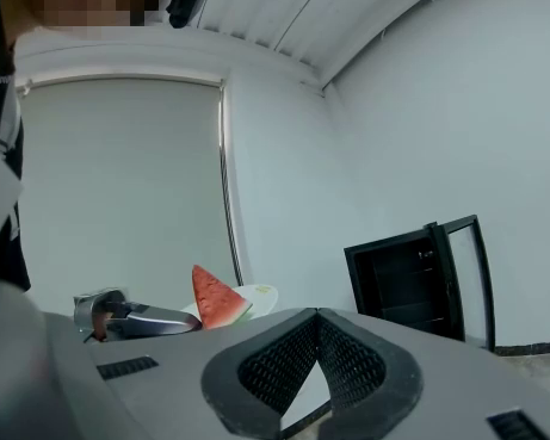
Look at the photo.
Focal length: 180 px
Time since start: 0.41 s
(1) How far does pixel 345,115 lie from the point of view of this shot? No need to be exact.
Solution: 1473 mm from the camera.
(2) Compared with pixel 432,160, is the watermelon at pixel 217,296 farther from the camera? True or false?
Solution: False
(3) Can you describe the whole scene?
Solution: The room has pale walls, a white ceiling and a large covered window or blind on the left. A watermelon slice and a white plate are visible beyond the gripper, along with a shiny metallic object on the left. On the right stands a black cabinet-like appliance with its door open.
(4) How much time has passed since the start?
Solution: 0.41 s have passed since the start.
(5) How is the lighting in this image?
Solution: Fairly even, soft and cool-toned.
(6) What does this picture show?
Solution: A wide-angle view past a gripper shows a slice of watermelon by a white plate, with an open black cabinet or small fridge in a pale room.
